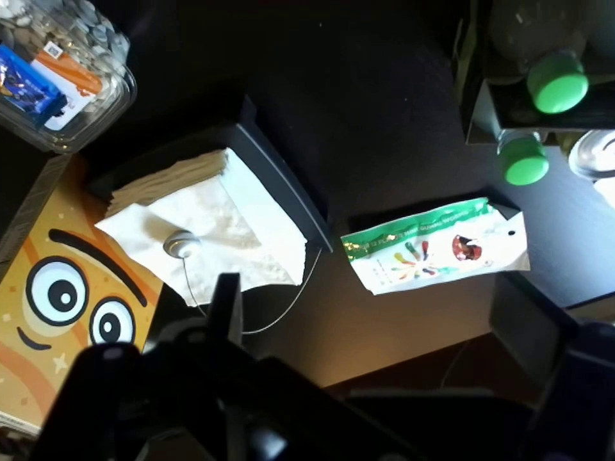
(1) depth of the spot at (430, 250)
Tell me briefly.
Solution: 60.7 centimetres or so.
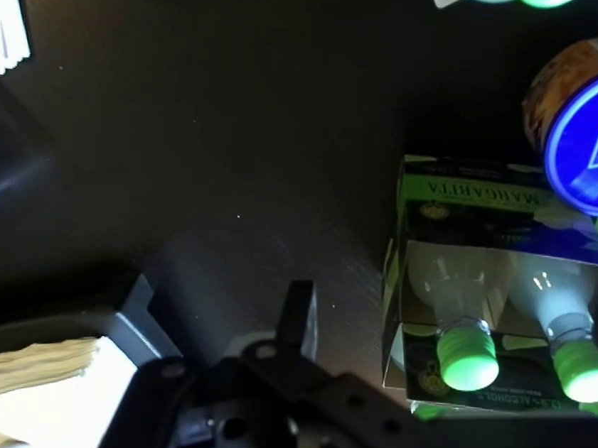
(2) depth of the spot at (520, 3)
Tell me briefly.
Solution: 31.1 centimetres or so.
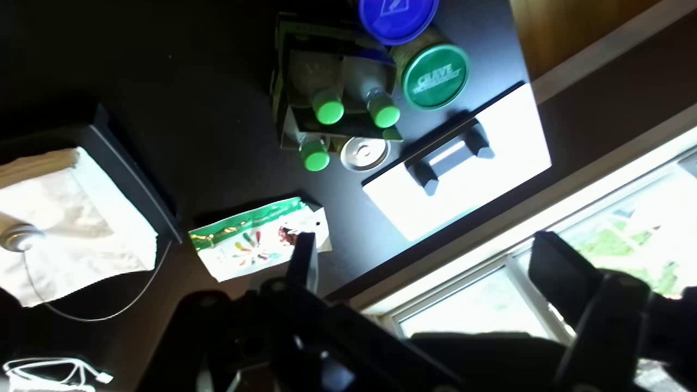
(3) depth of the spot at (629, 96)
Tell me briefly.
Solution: 125.5 centimetres or so.
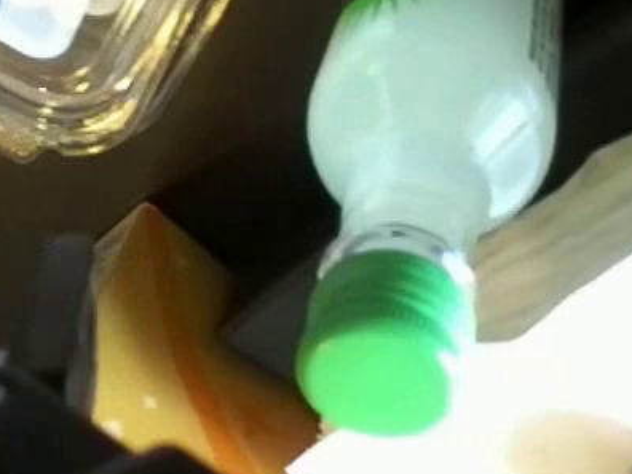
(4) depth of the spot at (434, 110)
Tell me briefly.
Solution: 22.6 centimetres or so.
